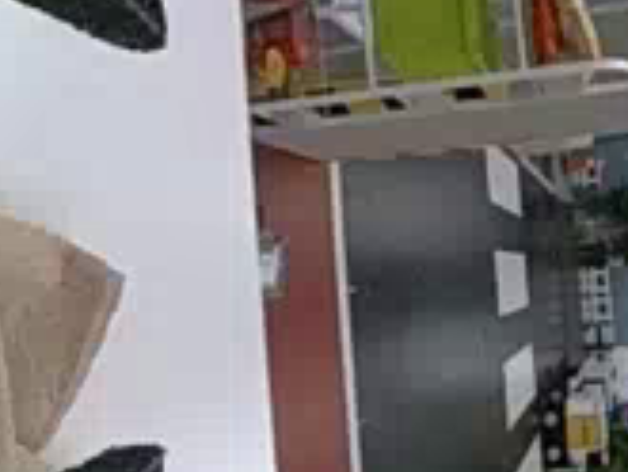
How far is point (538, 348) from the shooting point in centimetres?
901.8

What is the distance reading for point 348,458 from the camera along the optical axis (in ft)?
10.241

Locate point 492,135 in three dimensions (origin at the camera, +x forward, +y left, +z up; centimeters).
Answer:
(263.7, -58.2, 33.0)

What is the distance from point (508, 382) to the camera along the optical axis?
6.925 meters

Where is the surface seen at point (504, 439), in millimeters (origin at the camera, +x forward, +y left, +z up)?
(6422, -1514, -1632)

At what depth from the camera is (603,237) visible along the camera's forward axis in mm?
10083

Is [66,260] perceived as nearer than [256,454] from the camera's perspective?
Yes

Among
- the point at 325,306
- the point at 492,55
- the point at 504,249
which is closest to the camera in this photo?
the point at 492,55

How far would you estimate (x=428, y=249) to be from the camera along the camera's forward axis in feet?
15.047

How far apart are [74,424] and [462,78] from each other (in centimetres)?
111.9

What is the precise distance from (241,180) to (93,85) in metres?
0.162

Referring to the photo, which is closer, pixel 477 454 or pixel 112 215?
pixel 112 215

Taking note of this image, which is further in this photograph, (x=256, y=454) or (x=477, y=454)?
(x=477, y=454)

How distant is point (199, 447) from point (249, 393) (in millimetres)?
72

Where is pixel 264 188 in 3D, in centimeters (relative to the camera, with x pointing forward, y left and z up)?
(262.6, 13.9, 14.6)

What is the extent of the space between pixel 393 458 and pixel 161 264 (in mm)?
3290

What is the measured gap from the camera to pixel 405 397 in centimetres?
388.7

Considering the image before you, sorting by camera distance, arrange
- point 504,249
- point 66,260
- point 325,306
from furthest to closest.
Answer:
point 504,249 → point 325,306 → point 66,260

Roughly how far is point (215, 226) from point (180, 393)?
0.118 metres

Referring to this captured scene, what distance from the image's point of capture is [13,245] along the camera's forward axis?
0.352 meters

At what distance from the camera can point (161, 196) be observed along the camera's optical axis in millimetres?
525

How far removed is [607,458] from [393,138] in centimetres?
715.7

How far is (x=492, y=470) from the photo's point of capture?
583.8 cm
